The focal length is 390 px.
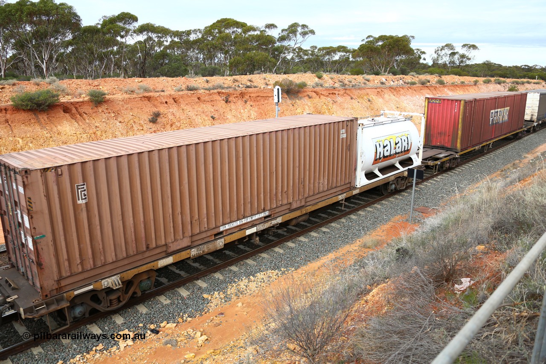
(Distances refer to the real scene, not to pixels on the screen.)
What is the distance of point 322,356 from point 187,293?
402 centimetres

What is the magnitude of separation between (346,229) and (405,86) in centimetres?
3569

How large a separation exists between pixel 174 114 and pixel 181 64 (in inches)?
932

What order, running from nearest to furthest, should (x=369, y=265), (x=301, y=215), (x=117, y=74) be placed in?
(x=369, y=265)
(x=301, y=215)
(x=117, y=74)

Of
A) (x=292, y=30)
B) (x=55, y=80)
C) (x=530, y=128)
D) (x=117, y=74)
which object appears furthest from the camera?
(x=292, y=30)

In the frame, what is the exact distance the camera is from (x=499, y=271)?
5.86 meters

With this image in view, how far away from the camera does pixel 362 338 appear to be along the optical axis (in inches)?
197

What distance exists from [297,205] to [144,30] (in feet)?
127

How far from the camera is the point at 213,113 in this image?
25.9 meters

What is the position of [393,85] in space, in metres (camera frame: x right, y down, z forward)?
(13.15, -10.52, 42.88)

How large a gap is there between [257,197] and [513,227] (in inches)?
216

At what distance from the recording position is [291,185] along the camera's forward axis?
33.9 ft

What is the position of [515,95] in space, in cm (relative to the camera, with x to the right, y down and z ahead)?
(1468, -524, 2378)

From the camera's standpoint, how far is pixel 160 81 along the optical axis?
2755 cm

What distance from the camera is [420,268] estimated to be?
21.4 feet

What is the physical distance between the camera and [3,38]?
1294 inches

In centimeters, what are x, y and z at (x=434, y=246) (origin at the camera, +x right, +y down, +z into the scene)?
(276, 110, 671)

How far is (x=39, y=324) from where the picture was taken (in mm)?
7156

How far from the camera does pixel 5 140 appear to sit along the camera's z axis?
57.9ft

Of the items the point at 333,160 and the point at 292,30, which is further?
the point at 292,30

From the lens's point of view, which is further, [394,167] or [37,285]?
[394,167]

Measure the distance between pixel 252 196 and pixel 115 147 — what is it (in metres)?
3.29

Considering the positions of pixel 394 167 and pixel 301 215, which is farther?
pixel 394 167
